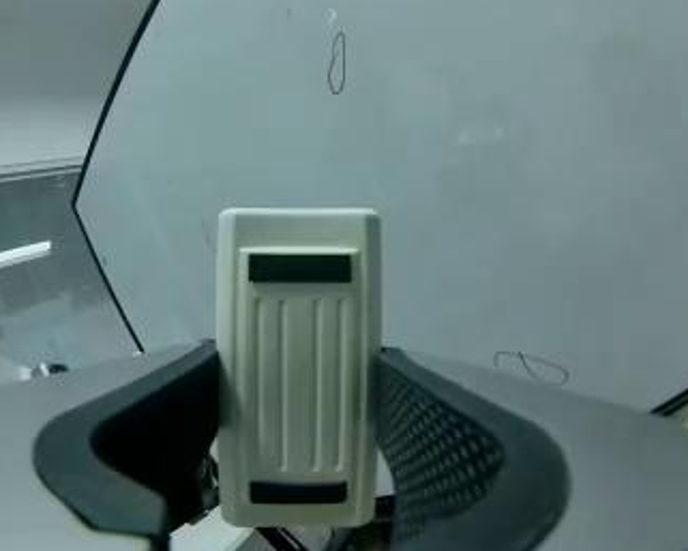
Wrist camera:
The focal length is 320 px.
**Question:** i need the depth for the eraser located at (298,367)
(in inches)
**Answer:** 4.3

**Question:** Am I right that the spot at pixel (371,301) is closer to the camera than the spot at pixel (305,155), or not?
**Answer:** yes

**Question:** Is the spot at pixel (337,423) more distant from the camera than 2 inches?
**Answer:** yes

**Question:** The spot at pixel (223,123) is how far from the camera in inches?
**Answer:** 15.2

